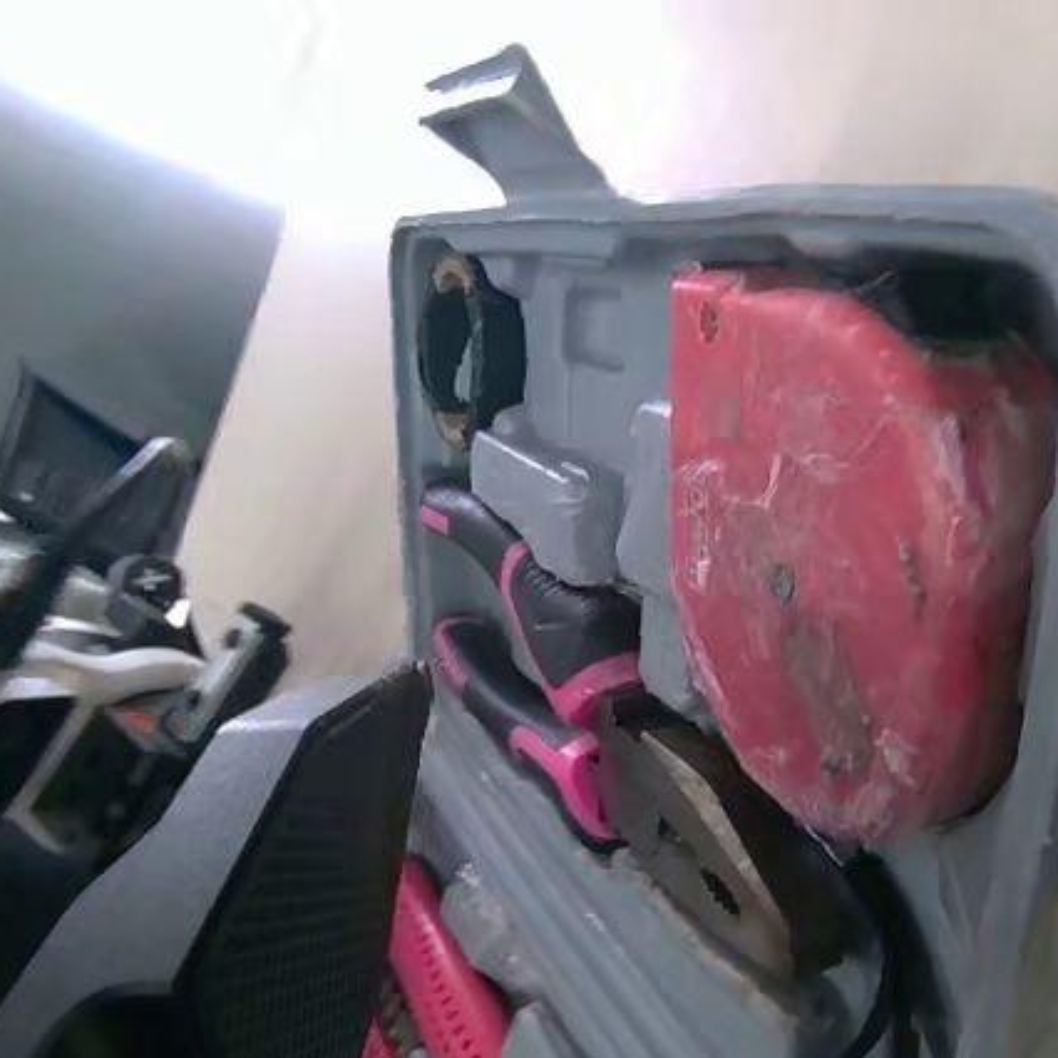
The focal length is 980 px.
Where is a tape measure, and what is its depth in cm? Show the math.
Location: (860, 572)
Edges: (863, 291), (863, 845)
Span in pixels = 845 - 291 = 554 px
Physical span ≈ 5.2 cm
Depth = focal length * physical span / span in pixels = 980 * 5.2 / 554 = 9.2 cm
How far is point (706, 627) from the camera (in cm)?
11.7
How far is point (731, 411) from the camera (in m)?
0.104
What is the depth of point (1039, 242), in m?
0.072
